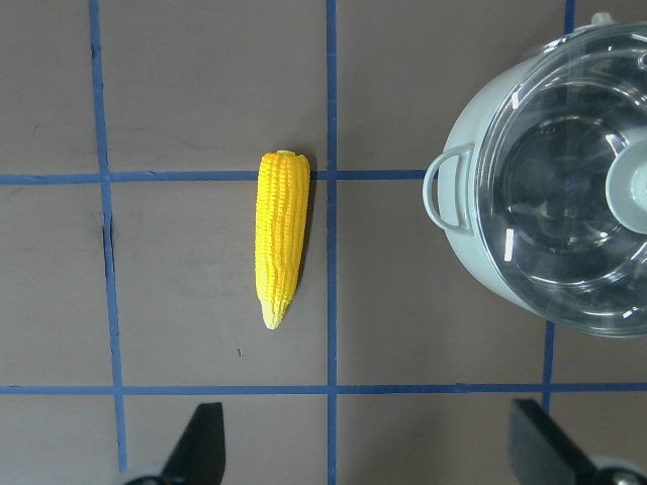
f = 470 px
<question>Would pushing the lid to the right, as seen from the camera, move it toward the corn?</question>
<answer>no</answer>
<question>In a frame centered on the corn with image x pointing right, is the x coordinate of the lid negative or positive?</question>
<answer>positive</answer>
